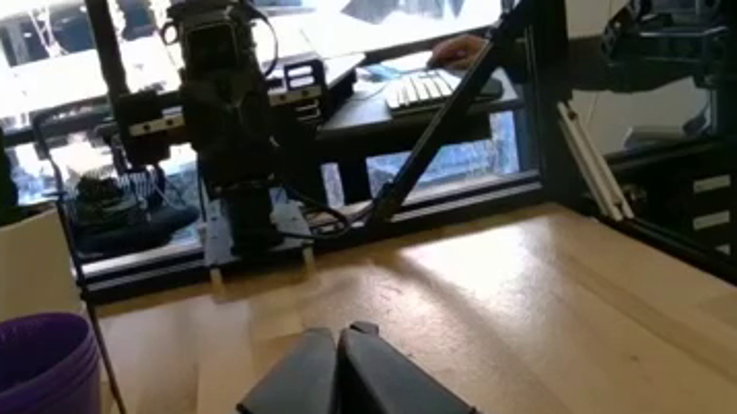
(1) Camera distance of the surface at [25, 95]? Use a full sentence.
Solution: Along the camera's viewing axis, the surface at [25, 95] is 2966 millimeters out.
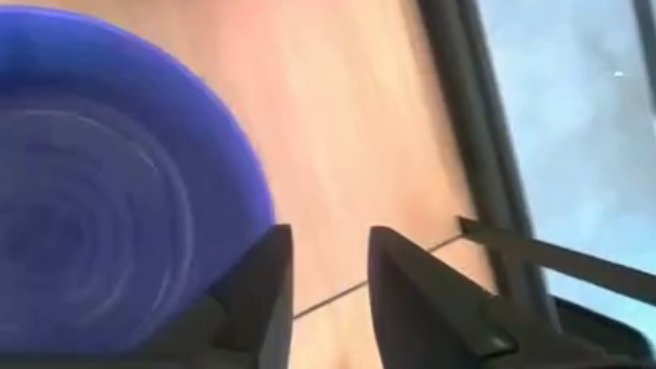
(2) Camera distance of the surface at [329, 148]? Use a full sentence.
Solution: Along the camera's viewing axis, the surface at [329, 148] is 214 millimeters out.
